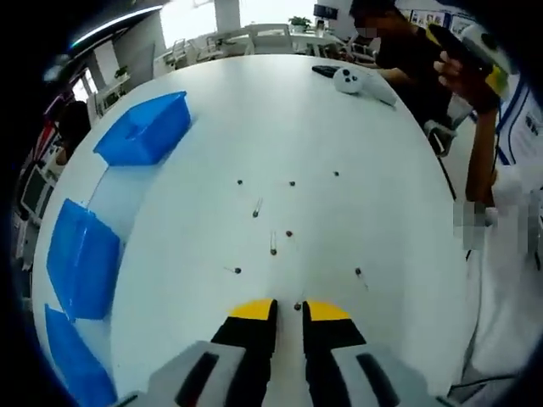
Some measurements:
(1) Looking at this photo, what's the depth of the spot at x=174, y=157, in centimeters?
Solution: 18.8
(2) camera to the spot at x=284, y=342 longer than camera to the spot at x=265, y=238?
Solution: no
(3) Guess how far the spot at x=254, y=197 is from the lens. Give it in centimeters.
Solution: 16.1
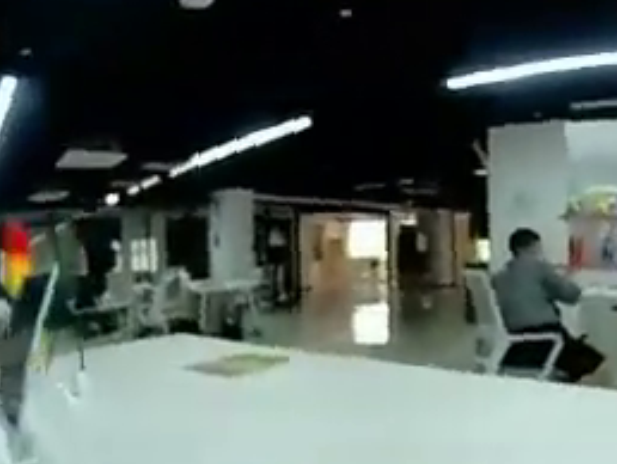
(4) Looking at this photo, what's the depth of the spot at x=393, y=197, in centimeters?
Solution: 477.3
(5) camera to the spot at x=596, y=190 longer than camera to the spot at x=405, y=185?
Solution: no
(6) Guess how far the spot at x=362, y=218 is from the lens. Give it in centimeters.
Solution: 482.4
